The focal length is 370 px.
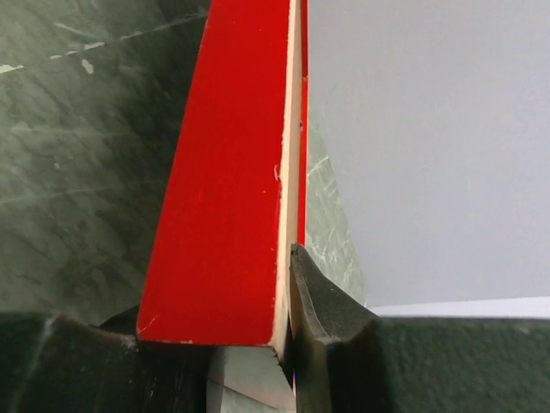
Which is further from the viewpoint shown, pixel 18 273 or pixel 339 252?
pixel 339 252

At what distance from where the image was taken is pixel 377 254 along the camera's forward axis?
30.21 inches

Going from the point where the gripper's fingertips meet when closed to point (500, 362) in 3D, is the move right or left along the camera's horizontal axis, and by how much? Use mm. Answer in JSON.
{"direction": "right", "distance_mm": 24}

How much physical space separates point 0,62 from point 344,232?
618 millimetres

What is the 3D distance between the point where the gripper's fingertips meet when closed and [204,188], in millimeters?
70

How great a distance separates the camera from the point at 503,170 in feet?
2.00

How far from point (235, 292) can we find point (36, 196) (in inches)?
5.15

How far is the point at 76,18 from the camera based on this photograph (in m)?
0.19

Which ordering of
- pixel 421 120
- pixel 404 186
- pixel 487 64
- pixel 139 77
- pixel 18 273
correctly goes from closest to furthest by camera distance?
1. pixel 18 273
2. pixel 139 77
3. pixel 487 64
4. pixel 421 120
5. pixel 404 186

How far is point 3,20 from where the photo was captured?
0.16 m

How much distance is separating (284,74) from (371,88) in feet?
1.78

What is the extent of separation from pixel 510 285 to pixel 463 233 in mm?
153

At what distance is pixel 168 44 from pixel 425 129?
0.47m

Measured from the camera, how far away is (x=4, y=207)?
0.479 ft

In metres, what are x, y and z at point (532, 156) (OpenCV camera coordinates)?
(0.408, -0.080, 0.585)

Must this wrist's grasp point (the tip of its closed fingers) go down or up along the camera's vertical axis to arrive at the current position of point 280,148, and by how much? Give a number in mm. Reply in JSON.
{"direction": "up", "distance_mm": 32}

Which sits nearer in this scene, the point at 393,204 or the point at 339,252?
the point at 339,252

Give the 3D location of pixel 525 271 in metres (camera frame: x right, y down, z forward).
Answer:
(0.473, 0.122, 0.697)

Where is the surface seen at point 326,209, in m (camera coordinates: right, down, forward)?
(0.086, 0.005, 0.615)

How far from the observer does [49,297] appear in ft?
0.52

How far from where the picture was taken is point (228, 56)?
0.11 m

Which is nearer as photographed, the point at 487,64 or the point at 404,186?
the point at 487,64

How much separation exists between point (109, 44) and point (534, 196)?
0.67 m

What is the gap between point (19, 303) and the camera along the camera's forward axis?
0.15 m

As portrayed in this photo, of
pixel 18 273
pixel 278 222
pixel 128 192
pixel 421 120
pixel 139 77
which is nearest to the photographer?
pixel 278 222

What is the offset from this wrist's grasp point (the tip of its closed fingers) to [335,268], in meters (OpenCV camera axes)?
(0.104, 0.082, 0.456)

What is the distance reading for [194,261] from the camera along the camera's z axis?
74mm
